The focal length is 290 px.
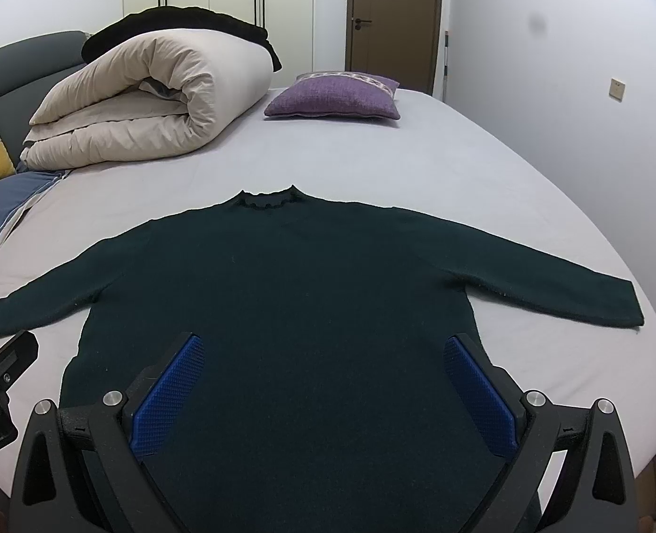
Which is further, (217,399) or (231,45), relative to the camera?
(231,45)

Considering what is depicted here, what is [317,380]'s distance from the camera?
26.4cm

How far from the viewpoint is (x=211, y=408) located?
0.772 ft

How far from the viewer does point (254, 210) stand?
46.9cm

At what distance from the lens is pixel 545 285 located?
349mm

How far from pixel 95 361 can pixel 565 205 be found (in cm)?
95.4

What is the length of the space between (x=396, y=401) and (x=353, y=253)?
0.20 metres

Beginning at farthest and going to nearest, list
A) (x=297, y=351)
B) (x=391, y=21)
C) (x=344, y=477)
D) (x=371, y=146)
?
(x=391, y=21)
(x=371, y=146)
(x=297, y=351)
(x=344, y=477)

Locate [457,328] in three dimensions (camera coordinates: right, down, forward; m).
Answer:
(0.148, 0.072, 0.308)

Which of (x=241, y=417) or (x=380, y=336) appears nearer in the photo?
(x=241, y=417)

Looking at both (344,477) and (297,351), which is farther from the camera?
(297,351)

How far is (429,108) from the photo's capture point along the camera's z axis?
3.442 ft

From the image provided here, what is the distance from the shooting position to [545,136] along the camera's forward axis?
119.8cm

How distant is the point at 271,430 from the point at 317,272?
0.650ft

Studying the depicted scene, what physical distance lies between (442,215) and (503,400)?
454 millimetres

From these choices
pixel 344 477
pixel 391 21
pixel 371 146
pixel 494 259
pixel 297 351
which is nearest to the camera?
pixel 344 477

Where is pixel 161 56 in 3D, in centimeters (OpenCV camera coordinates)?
(-42.9, -53.8, 51.7)

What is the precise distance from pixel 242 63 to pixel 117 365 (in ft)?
3.01

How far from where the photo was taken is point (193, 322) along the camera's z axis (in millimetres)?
303

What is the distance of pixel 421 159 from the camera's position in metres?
0.65

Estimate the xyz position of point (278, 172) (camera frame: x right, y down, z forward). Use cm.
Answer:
(-10.4, -19.6, 58.5)

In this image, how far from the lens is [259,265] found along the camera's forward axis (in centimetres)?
37.1

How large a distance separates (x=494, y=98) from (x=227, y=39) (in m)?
1.79
